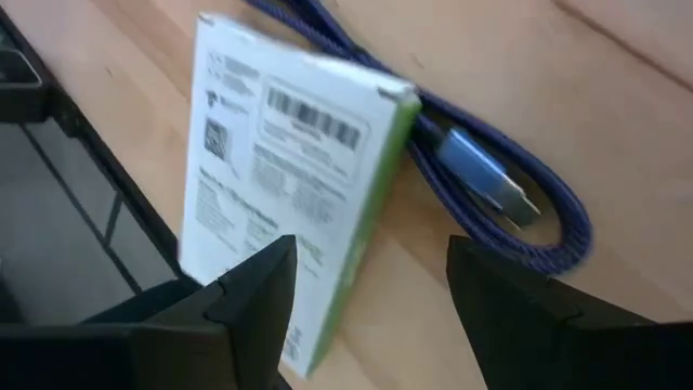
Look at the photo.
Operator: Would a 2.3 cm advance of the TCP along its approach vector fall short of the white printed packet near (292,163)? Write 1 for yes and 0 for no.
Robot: 0
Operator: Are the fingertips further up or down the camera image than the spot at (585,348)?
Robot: up
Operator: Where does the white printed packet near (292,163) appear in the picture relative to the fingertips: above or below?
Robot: above
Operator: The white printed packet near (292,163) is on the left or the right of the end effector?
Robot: left
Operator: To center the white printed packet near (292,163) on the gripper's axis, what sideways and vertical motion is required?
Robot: left 2.7 cm, then up 2.6 cm
